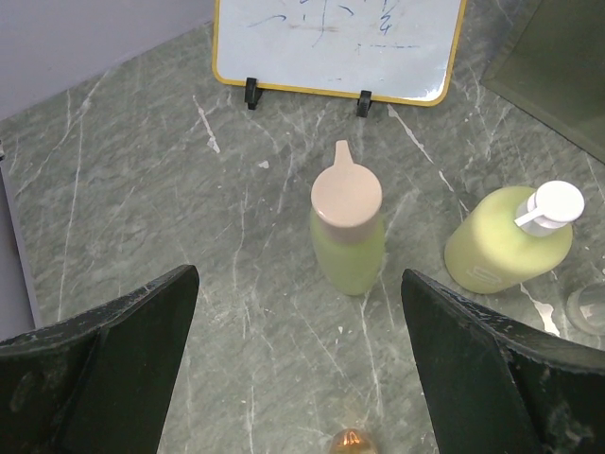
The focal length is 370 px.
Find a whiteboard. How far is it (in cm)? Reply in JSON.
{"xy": [337, 47], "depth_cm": 45.1}
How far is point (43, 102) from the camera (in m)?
0.548
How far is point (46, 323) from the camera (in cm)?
43.7
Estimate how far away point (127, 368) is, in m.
0.091
